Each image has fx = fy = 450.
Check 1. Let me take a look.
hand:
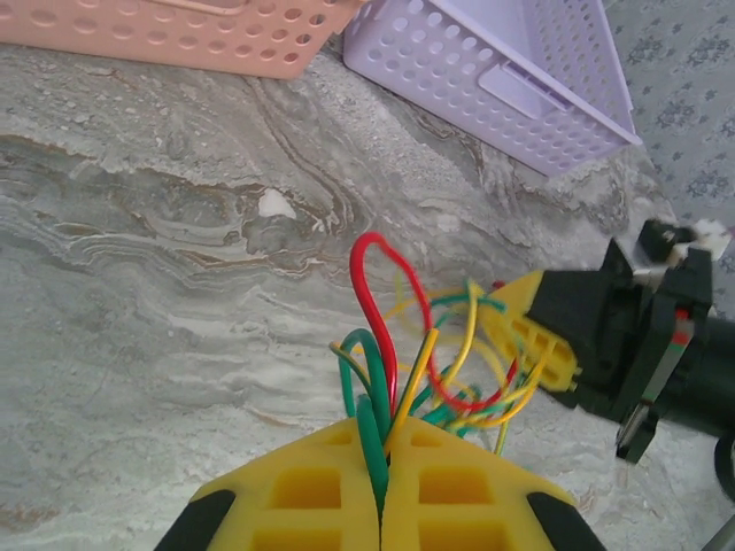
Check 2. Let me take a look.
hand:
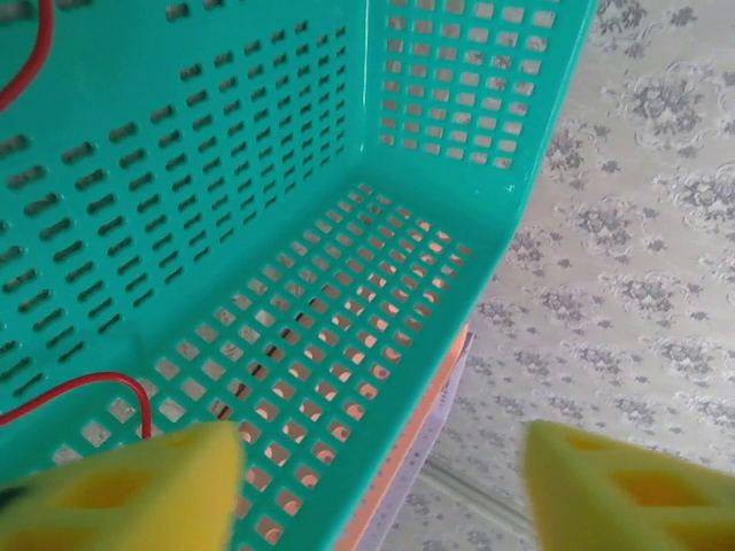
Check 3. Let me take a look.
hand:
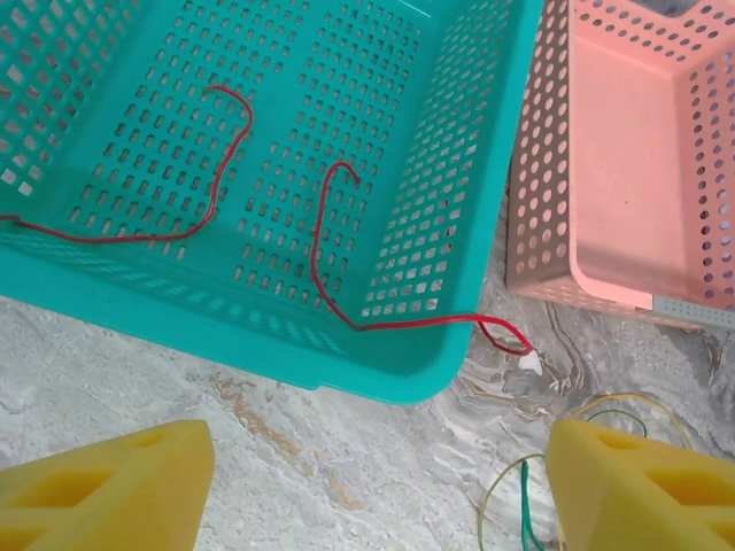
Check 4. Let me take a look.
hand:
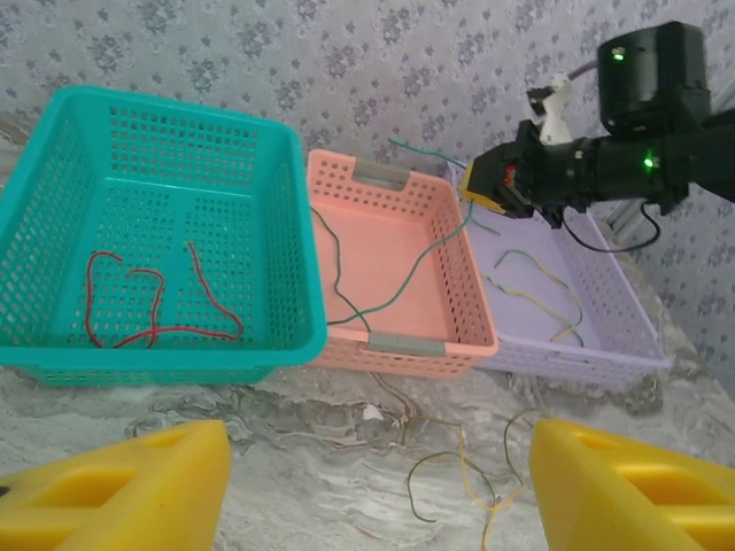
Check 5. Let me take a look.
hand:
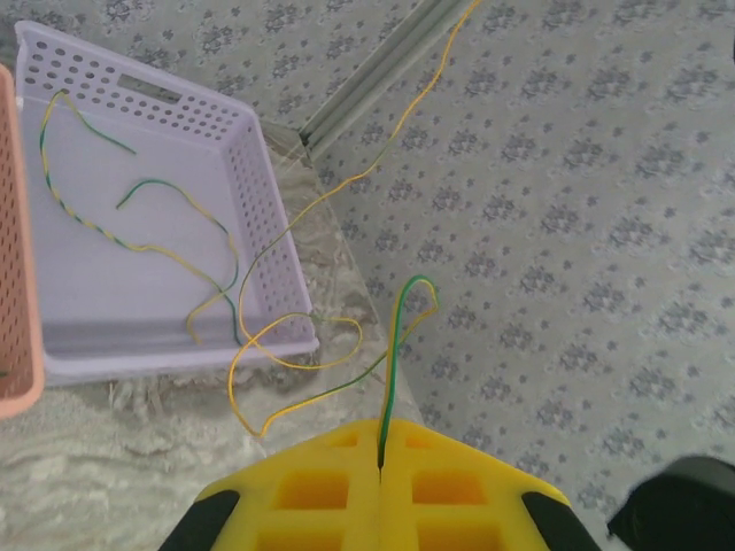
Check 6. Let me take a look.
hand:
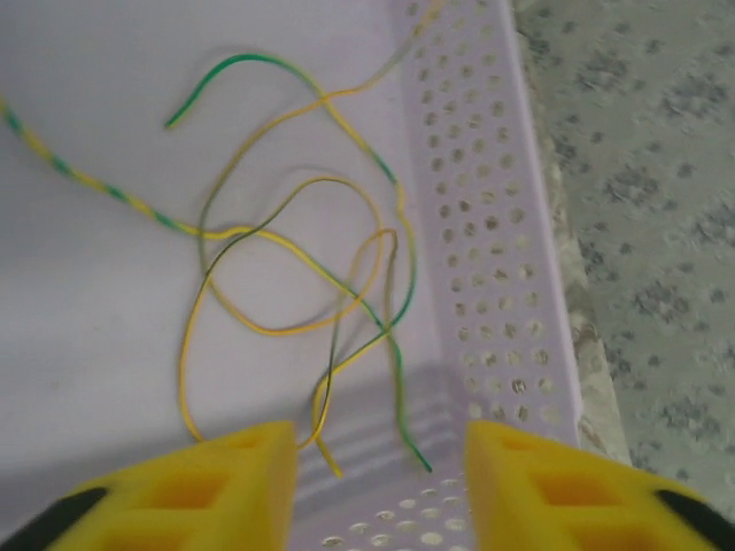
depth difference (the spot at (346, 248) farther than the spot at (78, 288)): 0.079 m
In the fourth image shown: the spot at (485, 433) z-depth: 0.493 m
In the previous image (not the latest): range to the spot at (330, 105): 0.784 m
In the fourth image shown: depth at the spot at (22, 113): 0.594 m
